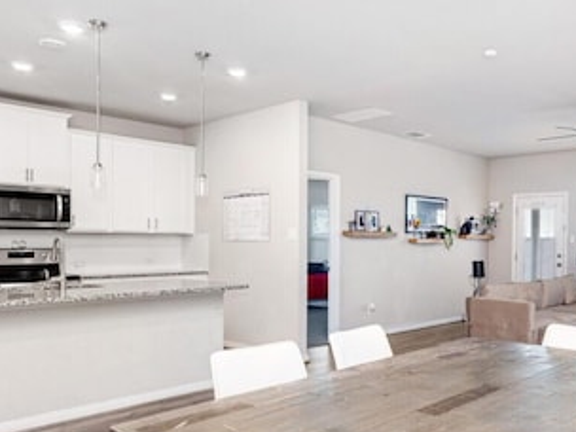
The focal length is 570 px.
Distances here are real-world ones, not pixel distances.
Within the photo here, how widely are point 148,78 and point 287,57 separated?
1.40 m

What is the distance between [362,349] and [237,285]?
2.15m

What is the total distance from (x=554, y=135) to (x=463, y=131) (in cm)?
122

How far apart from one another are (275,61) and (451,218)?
477 cm

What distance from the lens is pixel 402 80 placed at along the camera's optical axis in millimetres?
5014

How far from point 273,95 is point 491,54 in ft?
7.20

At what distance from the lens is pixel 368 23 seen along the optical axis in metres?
3.76

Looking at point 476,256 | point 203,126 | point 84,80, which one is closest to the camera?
point 84,80

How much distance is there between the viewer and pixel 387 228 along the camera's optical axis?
7.36 m

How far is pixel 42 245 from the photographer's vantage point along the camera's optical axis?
6.28m

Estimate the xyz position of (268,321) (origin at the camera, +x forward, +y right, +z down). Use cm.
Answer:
(599, -18, 110)

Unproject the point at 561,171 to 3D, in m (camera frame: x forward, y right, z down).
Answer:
(8.22, 4.11, -0.67)

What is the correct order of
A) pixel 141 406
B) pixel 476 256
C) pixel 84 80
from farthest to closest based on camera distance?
1. pixel 476 256
2. pixel 84 80
3. pixel 141 406

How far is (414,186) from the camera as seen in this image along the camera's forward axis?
25.6 feet

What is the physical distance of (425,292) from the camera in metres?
7.90

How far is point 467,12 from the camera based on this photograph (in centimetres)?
349

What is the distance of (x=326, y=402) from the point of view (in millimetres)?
1767

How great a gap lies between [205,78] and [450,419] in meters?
4.19

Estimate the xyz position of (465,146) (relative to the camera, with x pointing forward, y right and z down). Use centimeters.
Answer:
(817, 259, -100)

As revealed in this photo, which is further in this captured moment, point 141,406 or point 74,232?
point 74,232

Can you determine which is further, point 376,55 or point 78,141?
point 78,141

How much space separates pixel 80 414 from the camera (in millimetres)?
4123

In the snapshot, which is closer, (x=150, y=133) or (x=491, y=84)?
(x=491, y=84)
